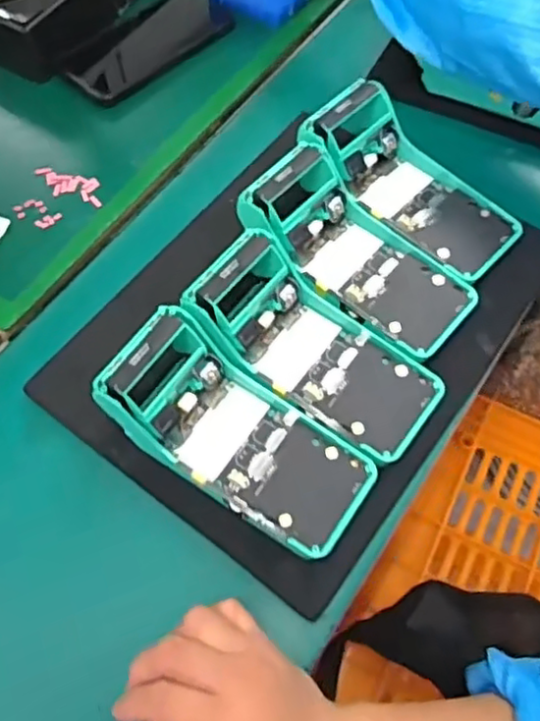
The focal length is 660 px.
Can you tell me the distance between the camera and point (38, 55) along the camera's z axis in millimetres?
570

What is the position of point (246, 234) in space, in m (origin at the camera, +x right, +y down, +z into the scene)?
(-0.016, -0.085, 0.448)

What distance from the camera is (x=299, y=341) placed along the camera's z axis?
0.470 meters

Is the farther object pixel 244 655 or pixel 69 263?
pixel 69 263

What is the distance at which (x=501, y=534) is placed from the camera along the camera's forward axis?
720 millimetres

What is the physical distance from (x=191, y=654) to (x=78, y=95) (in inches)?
18.95

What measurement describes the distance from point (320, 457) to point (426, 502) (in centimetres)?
34.5

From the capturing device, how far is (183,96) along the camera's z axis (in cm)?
59.6

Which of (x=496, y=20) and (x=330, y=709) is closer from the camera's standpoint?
(x=330, y=709)

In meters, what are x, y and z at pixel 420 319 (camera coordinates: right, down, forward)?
(0.105, -0.028, 0.474)

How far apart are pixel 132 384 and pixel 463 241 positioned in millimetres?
280

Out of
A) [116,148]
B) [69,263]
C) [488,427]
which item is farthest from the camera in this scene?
[488,427]

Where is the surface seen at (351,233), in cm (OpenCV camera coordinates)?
(6.2, -9.8, 51.8)

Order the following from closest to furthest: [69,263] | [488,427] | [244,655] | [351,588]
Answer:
[244,655]
[351,588]
[69,263]
[488,427]

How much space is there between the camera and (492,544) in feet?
2.348

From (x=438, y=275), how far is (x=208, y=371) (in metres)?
0.184

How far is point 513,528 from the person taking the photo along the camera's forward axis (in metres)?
0.722

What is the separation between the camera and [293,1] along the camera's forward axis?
631mm

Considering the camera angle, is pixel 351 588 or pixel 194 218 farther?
pixel 194 218

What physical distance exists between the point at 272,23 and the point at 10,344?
398mm

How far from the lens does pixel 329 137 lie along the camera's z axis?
0.498 metres

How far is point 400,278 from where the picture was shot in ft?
1.613

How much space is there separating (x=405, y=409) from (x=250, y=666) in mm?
189
